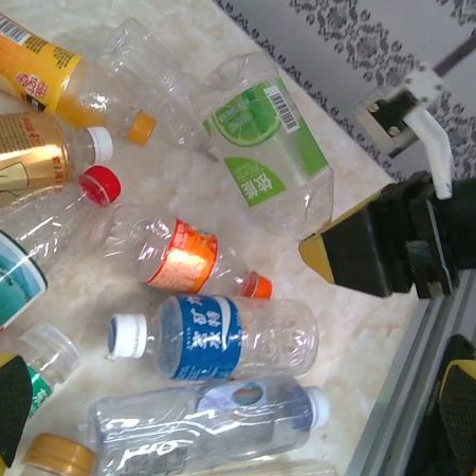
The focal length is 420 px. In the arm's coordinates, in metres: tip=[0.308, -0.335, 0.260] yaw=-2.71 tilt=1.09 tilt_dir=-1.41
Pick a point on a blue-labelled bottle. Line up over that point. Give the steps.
Blue-labelled bottle: pixel (208, 336)
Where the gripper would land: (80, 445)
Offset right in the image ≈ 0.069 m
Offset up in the image ≈ 0.069 m
Image right, in the arm's axes = (cos(yaw), sin(yaw)) = (cos(-2.71), sin(-2.71)) = (-0.908, -0.418)
Image up, in the arm's axes = (-sin(yaw), cos(yaw)) = (0.418, -0.908)
Move = offset right · image right + offset up · image up = 0.069 · (-0.908, -0.418) + 0.069 · (0.418, -0.908) = (-0.034, -0.091) m
Goal = tip + move = (0.308, -0.335) + (-0.034, -0.091) = (0.274, -0.426) m
Distance to move = √((-0.034)² + (-0.091)²) = 0.097 m
Lined up to begin with (within 0.02 m)? 0.097 ≥ 0.02, so no
